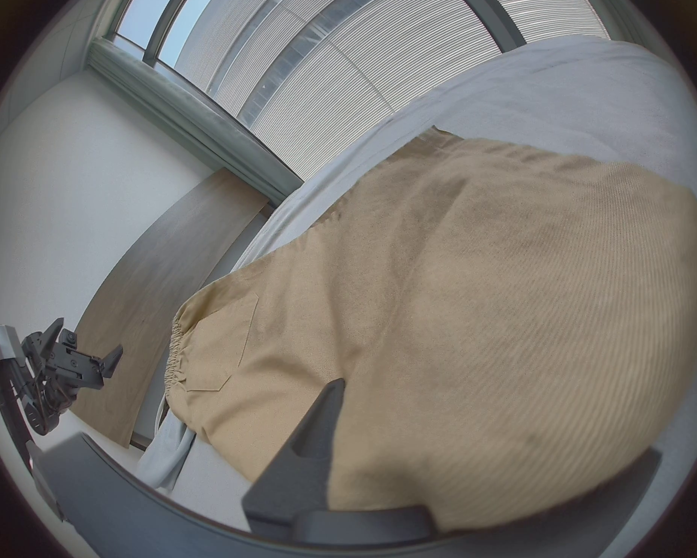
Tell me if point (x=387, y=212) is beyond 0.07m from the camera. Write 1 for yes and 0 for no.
1
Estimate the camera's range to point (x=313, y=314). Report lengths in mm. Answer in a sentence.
The z-distance from the camera to point (x=313, y=314) is 151mm.
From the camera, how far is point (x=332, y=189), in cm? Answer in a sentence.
The depth of point (x=332, y=189) is 34.8cm.
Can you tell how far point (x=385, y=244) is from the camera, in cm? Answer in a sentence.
The camera sees point (x=385, y=244) at a depth of 14.4cm.
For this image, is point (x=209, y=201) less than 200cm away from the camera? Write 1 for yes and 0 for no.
1
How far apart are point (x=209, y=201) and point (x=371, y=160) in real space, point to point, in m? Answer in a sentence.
From point (x=209, y=201) to point (x=371, y=160) it is 1.057m.
